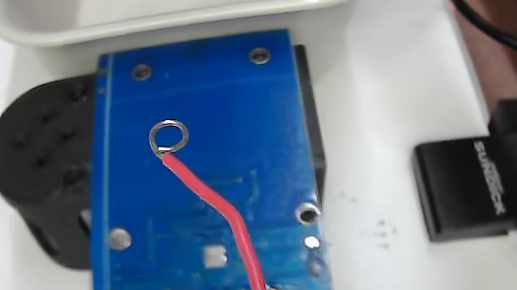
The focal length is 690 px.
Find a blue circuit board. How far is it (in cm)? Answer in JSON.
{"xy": [239, 106], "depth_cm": 27.5}
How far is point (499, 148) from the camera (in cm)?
35.6
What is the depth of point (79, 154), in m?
0.266
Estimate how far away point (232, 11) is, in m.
0.272
